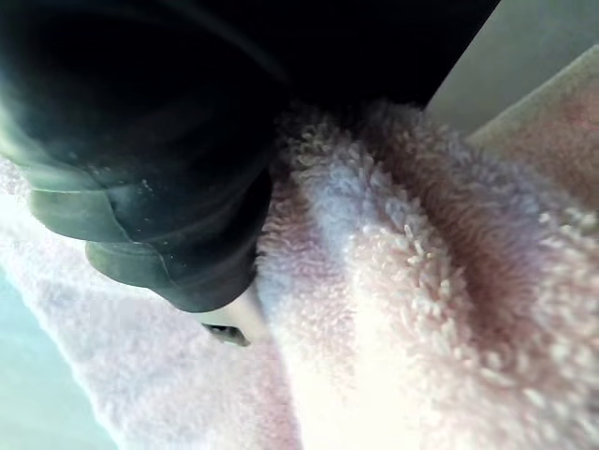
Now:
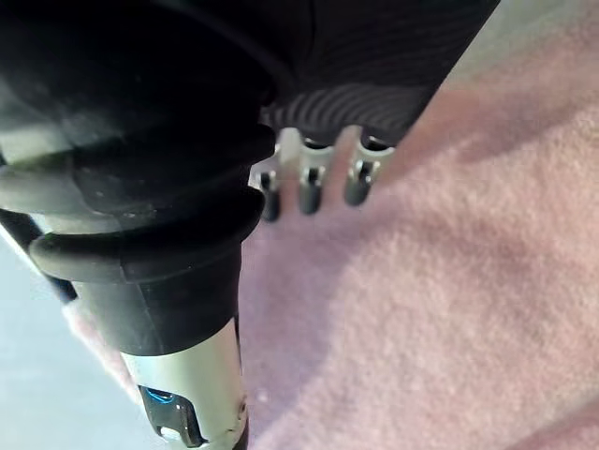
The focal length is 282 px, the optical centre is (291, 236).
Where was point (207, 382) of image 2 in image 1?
moved
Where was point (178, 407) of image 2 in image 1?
moved
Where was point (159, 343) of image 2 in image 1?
on the gripper
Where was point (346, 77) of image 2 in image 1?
on the gripper
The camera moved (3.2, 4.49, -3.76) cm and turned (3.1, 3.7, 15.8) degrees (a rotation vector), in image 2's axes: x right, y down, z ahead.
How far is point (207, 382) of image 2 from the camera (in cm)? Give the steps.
Same point in image 1: it moved, so can't triangulate
Estimated depth: about 8.7 cm
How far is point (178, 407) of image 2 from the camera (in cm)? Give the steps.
Same point in image 1: it moved, so can't triangulate
Estimated depth: about 8.6 cm
